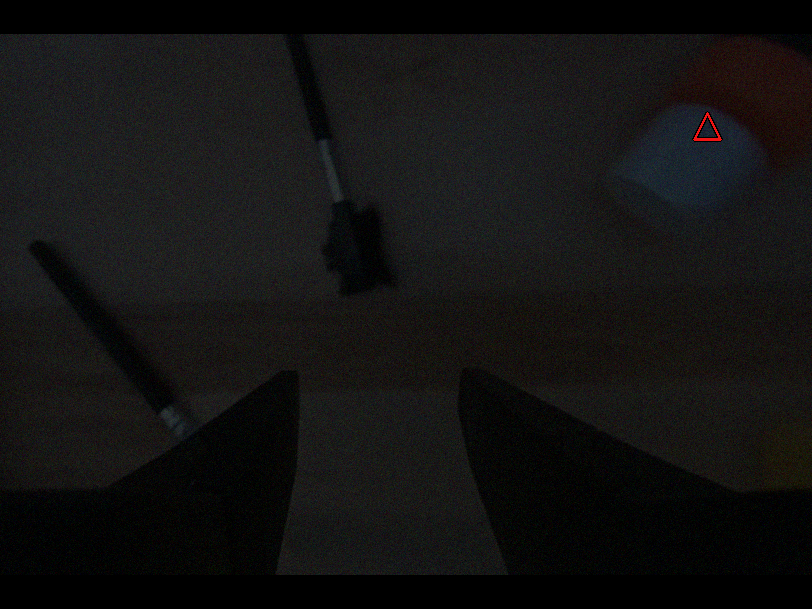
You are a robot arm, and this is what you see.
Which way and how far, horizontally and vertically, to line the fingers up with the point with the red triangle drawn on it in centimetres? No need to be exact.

7 to the right and 6 up

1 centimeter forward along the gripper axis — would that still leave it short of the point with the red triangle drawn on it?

yep

